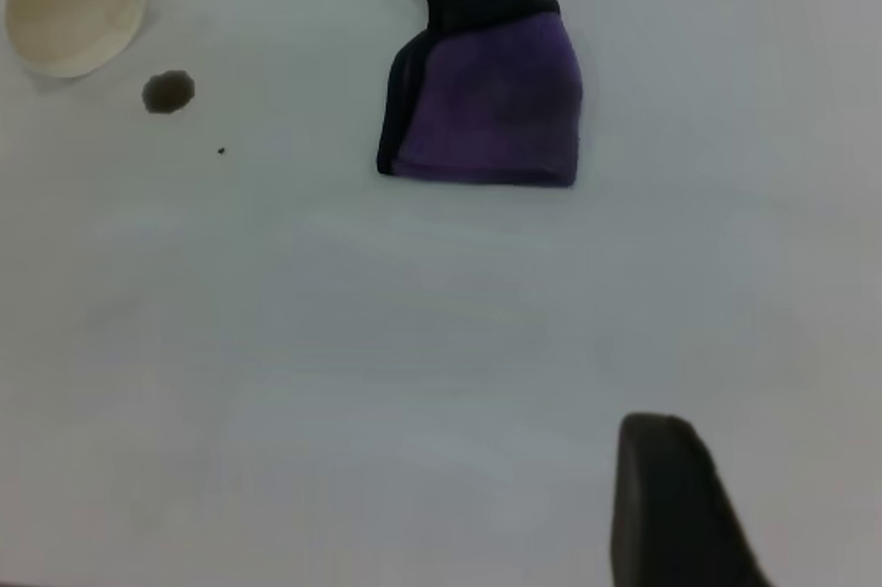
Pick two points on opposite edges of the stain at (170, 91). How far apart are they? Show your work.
Physical size ≈ 3.0 cm
Edges: (144, 100), (193, 84)
Apparent size = √((193 − 144)² + (100 − 84)²) = 52 px
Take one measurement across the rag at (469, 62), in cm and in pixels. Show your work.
Physical size ≈ 10.3 cm
Edges: (396, 56), (580, 73)
Apparent size = √((580 − 396)² + (73 − 56)²) = 185 px
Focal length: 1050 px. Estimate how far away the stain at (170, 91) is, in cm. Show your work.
Depth = focal length × physical size / apparent size = 1050 × 3.0 / 52 = 60.6 cm
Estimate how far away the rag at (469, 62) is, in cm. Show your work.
Depth = focal length × physical size / apparent size = 1050 × 10.3 / 185 = 58.5 cm
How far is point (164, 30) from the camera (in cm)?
64.2
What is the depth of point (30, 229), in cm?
57.4
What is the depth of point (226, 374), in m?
0.518
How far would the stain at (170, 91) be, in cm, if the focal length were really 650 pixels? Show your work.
Depth = focal length × physical size / apparent size = 650 × 3.0 / 52 = 37.5 cm
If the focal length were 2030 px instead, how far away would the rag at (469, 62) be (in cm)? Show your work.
Depth = focal length × physical size / apparent size = 2030 × 10.3 / 185 = 113.0 cm
